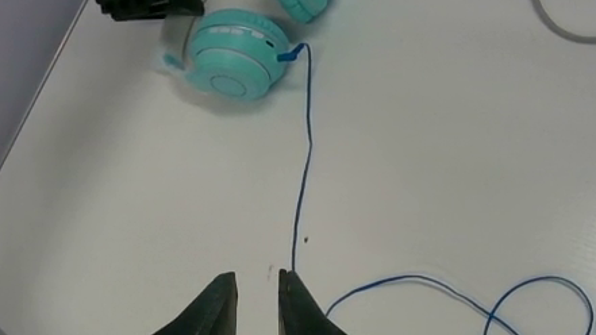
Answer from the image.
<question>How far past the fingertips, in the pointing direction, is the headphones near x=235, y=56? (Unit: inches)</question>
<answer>Roughly 11.8 inches.</answer>
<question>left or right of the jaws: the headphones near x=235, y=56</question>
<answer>Left, judging by the image.</answer>
